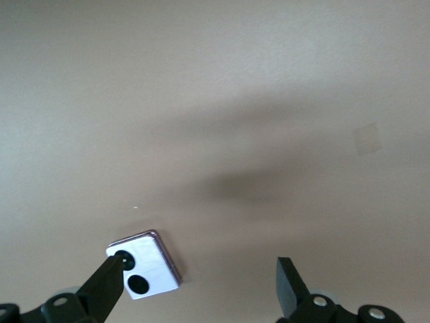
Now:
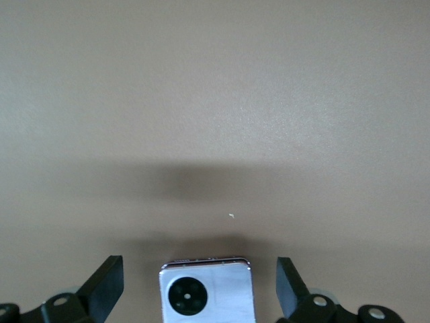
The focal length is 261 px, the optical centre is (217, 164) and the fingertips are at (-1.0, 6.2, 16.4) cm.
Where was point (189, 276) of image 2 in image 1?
[122, 249]
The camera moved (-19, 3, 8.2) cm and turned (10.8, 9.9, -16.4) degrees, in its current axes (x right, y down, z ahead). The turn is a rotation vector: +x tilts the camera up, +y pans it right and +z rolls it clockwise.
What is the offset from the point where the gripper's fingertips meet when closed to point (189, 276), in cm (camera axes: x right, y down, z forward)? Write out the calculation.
In image 1: (122, 249)
Lens distortion: small
Corrected for the turn = (122, 249) rotated by (-10.8, -9.9, 16.4) degrees = (25, 274)
Parallax in x = 25 - 189 = -164 px
Pixels from centre = 25 - 217 = -192 px
Depth = (focal length * move right - pixels from centre * move ahead) / parallax = (261 * (-19) - (-192) * 8.2) / (-164) = (-4959 - (-1574.4)) / (-164) = -3384.6 / (-164) = 20.6 cm
Right of the camera = (x - centre x) * depth / focal length = (189 - 217) * 20.6 / 261 = -2.2 cm
Down from the camera = (y - centre y) * depth / focal length = (276 - 164) * 20.6 / 261 = 8.8 cm
From the fingertips = (right, down, depth) - fingertips = (-2.2, 8.8, 20.6) - (-1.0, 6.2, 16.4) = (-1.2, 2.6, 4.2) cm
Would closing now pinch that exact spot? no
